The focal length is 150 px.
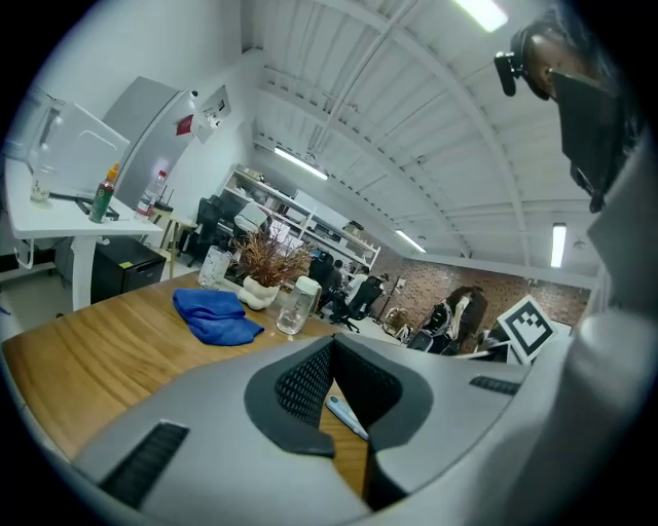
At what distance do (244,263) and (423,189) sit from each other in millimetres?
3123

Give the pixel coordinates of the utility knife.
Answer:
(344, 411)

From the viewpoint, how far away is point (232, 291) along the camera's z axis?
46.4cm

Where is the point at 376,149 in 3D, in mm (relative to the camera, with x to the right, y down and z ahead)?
(721, -1788, 2068)

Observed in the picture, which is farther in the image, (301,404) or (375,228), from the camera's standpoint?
(375,228)

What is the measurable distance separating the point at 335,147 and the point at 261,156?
2.00m

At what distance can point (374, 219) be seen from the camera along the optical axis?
169.74 inches

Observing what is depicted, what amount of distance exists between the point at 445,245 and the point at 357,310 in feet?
10.89

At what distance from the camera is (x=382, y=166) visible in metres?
2.19

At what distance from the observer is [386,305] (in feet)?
16.20

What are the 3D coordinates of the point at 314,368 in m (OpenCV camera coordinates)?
(-0.010, 0.062, 0.080)

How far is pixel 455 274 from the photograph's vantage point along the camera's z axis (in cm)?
362.5

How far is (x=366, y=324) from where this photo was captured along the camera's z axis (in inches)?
151.78

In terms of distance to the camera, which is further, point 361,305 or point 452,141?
point 361,305

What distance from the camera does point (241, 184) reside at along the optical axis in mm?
2928

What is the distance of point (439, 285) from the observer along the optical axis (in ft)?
12.82

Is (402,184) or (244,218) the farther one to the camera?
(402,184)

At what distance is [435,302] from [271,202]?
499.3 cm
